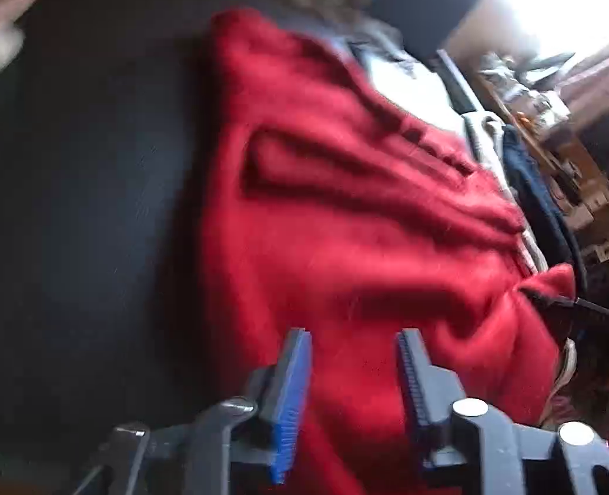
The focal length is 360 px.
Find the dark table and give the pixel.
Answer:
(39, 196)

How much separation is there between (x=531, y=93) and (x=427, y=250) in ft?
5.306

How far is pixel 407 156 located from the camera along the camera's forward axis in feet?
1.104

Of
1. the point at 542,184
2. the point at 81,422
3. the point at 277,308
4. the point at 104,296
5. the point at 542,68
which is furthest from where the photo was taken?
the point at 542,68

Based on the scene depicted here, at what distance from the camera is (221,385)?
0.167 meters

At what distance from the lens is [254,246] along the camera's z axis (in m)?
0.203

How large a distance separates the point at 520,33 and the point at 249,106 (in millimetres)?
1778

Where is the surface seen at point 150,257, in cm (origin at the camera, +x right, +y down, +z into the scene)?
(-8.2, 0.5, 18.0)

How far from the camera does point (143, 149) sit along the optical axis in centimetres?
20.7

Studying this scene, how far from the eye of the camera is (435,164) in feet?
1.178

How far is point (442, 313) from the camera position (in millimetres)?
257

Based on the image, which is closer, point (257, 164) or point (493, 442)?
point (493, 442)

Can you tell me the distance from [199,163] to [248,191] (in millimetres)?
41

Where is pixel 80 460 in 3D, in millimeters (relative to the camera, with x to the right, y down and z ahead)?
(-100, 90, 114)

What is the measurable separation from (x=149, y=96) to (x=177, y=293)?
0.146 meters

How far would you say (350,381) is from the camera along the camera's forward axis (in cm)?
19.4

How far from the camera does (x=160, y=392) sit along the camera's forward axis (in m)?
0.151

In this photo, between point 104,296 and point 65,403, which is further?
point 104,296
